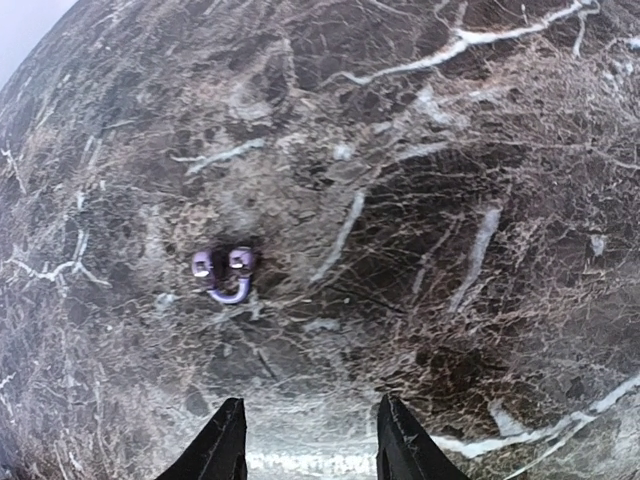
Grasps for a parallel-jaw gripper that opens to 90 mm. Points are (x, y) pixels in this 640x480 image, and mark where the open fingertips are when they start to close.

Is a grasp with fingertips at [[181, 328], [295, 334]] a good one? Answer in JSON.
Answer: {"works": false, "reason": "misses"}

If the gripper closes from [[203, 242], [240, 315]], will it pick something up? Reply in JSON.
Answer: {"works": true}

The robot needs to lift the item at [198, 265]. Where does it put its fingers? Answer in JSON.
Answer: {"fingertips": [[176, 248], [294, 305]]}

